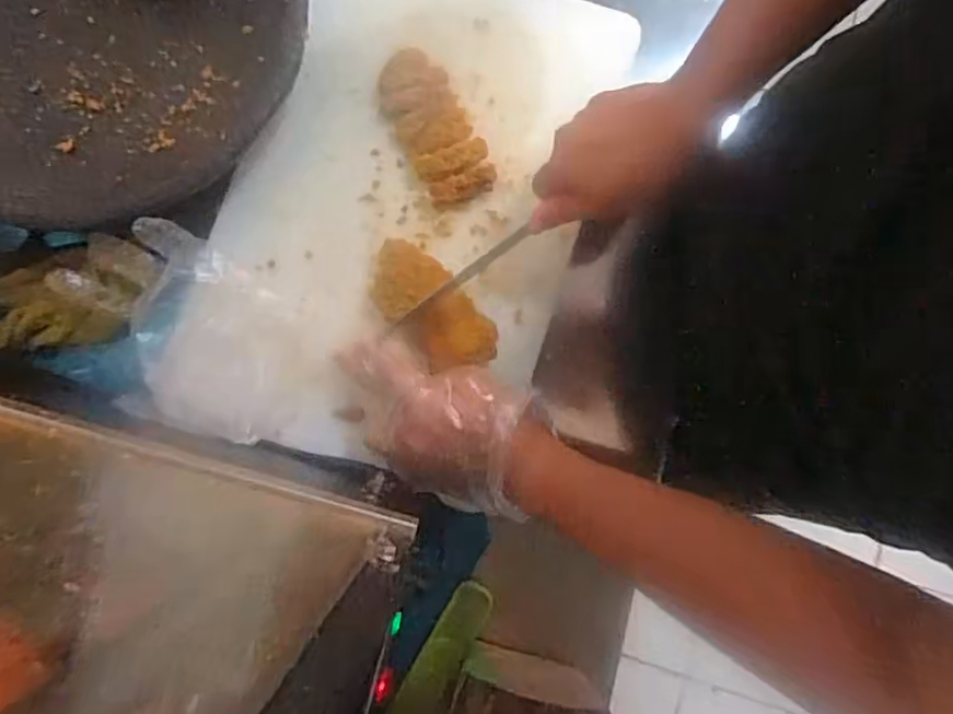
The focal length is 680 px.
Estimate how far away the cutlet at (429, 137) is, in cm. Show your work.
Edges: (393, 55), (473, 199)
True span ≈ 14.0 cm
Span in pixels = √((473 − 393)² + (199 − 55)²) = 165 px
Distance = focal length × true span ÷ span in pixels = 680 × 14.0 ÷ 165 = 57.7 cm
